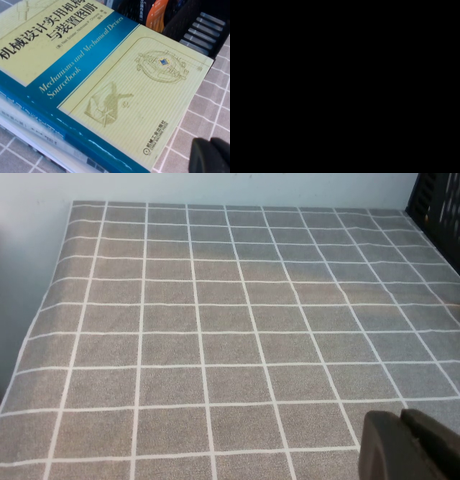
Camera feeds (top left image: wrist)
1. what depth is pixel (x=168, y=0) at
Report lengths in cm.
It's roughly 43.1 centimeters from the lens.
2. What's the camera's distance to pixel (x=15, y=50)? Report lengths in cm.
28.8 centimeters, roughly.
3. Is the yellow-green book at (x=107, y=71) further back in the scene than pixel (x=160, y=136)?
yes
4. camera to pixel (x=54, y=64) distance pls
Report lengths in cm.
Depth: 28.1 centimeters.
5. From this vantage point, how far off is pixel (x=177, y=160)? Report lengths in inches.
Approximately 13.4 inches.
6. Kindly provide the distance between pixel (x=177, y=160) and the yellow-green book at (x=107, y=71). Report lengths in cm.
Estimated: 17.0 centimeters.
